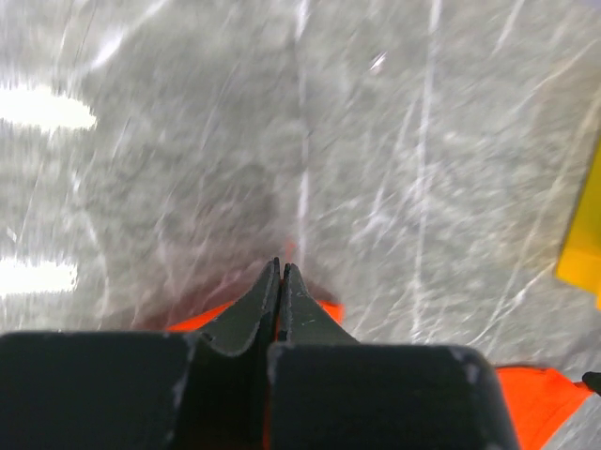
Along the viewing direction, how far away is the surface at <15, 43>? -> 163 mm
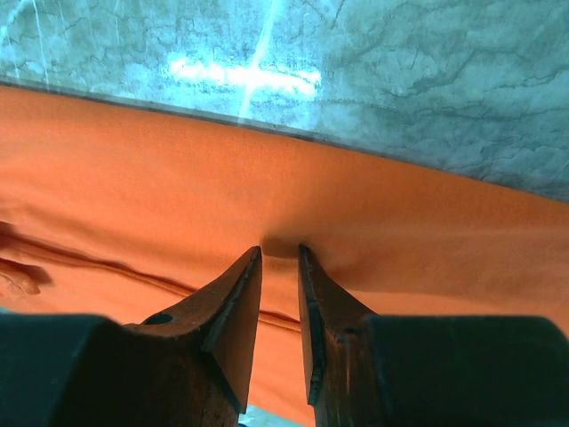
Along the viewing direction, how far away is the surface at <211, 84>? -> 116 mm
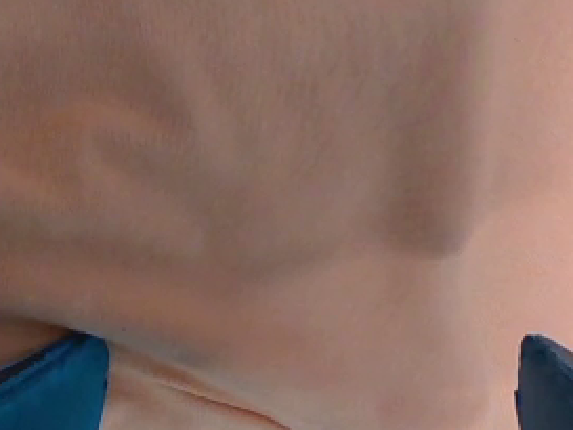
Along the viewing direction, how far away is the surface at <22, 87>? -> 127 mm
